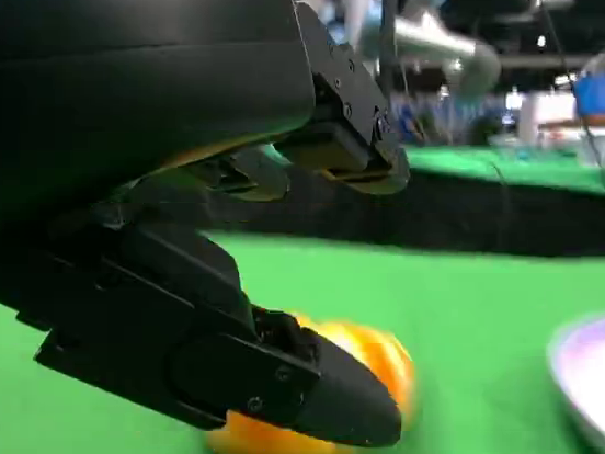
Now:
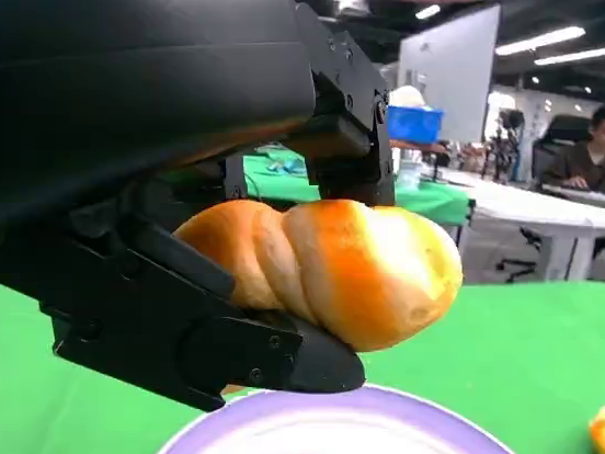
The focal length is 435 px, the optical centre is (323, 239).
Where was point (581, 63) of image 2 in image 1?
out of view
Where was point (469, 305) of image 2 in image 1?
out of view
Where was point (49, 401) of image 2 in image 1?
[405, 321]
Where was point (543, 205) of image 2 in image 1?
out of view
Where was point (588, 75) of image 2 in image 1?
out of view
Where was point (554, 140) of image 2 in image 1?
out of view
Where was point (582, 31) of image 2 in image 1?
out of view
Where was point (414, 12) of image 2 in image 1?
out of view
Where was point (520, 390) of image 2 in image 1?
out of view
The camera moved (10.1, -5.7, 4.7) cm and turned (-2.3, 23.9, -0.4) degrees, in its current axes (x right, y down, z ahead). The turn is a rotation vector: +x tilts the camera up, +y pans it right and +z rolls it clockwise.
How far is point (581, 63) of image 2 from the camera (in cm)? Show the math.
Match in image 1: out of view, so can't triangulate
Depth by eye ~ 473.1 cm
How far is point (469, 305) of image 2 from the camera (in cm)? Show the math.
Match in image 1: out of view, so can't triangulate
Depth by eye ~ 51.5 cm
